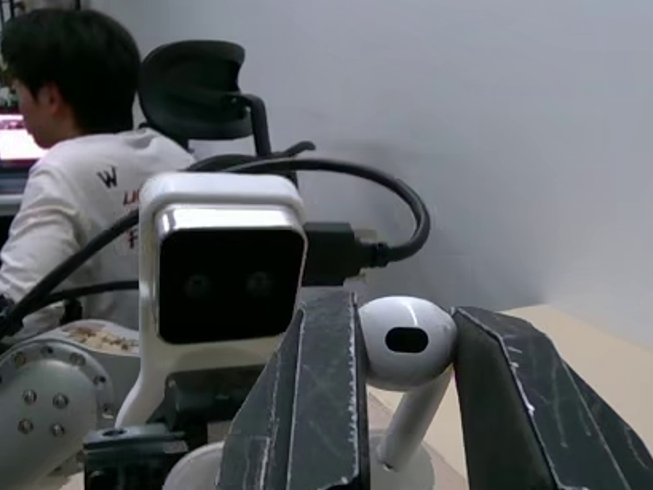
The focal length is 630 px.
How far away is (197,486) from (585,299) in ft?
2.583

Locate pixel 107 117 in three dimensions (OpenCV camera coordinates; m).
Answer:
(-0.359, -0.209, 1.070)

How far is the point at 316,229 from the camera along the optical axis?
19.1 cm

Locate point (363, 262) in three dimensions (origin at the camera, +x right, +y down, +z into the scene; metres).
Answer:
(0.012, 0.006, 0.201)

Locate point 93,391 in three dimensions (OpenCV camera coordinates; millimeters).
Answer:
(-87, 55, 238)

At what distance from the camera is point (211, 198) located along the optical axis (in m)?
0.173

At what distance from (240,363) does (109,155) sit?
896mm

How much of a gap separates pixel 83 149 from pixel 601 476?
104.9cm

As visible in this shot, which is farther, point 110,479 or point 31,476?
point 31,476

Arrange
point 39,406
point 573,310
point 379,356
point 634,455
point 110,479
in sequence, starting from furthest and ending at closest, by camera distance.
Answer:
point 573,310 → point 39,406 → point 110,479 → point 379,356 → point 634,455

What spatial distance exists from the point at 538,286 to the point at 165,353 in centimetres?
80.3

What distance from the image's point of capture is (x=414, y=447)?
11.3 cm

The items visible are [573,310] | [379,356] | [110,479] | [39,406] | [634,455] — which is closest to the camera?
[634,455]

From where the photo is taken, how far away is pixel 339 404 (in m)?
0.067

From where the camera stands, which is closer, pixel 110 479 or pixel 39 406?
pixel 110 479

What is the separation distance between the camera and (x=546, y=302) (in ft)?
2.926

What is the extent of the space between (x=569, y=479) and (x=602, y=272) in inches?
32.13

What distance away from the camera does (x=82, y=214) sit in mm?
978

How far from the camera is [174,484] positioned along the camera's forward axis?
0.138 m

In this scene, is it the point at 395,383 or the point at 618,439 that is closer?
the point at 618,439

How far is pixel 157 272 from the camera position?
0.556 feet

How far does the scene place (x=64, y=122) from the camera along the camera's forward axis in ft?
3.498

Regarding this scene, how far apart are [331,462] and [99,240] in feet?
0.715
